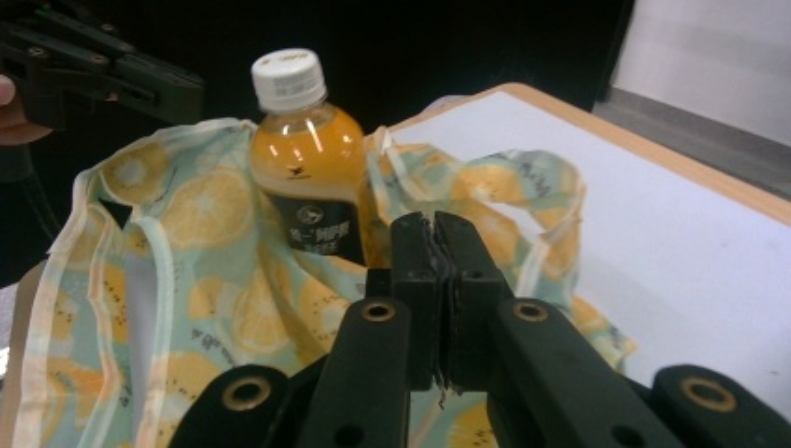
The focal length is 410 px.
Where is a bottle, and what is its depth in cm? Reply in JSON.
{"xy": [306, 146], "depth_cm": 19.1}
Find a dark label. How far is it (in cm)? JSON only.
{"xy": [319, 221], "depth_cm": 21.0}
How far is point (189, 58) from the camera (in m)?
0.974
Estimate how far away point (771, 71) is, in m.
1.261
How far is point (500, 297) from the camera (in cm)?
7.6
